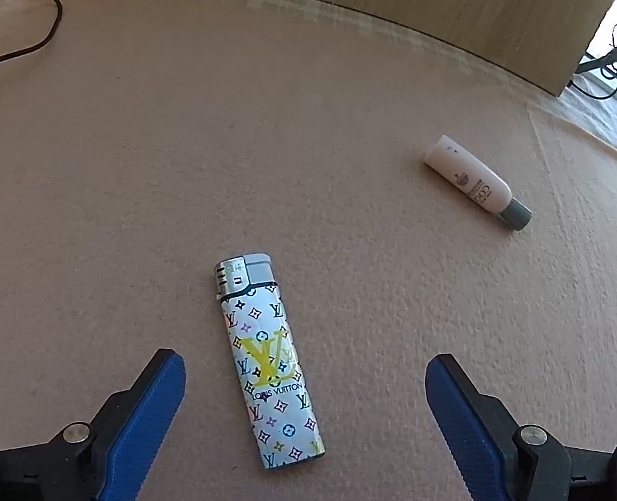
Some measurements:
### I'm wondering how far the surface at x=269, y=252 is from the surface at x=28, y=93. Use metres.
Approximately 0.186 m.

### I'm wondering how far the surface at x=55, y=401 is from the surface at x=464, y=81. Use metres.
Approximately 0.346 m.

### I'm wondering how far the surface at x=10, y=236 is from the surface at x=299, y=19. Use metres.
Approximately 0.259 m.

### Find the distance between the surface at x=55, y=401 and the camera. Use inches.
The surface at x=55, y=401 sits about 4.5 in away.

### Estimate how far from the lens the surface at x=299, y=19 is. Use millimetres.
It's roughly 270 mm from the lens.

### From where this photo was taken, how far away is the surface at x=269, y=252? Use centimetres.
Roughly 16.6 cm from the viewpoint.

